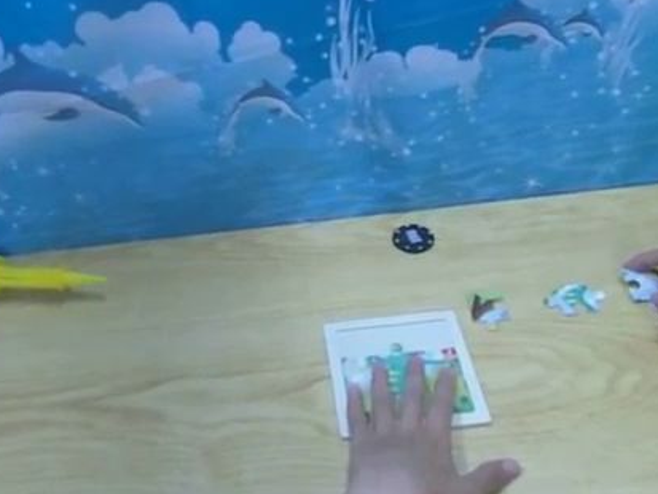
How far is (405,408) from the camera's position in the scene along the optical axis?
1.949 ft

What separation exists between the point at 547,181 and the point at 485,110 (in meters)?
0.115

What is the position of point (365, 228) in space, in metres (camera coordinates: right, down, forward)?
(0.034, -0.020, 0.745)

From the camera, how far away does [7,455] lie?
604 mm

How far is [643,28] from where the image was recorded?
2.153ft

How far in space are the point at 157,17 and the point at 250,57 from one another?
0.285 ft

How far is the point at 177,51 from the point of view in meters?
0.610

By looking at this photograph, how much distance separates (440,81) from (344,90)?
83mm

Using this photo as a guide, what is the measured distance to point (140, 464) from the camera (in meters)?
0.593

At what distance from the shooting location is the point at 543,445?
58.4 cm

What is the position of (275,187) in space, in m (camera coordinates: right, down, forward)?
(-0.051, -0.063, 0.725)

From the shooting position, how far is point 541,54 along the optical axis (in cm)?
65.8

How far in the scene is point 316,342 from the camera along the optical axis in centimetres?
65.6

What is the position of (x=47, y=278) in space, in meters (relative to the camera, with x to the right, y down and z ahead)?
(-0.262, 0.034, 0.695)

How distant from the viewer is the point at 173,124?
0.658 metres

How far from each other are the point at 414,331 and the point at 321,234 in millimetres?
146
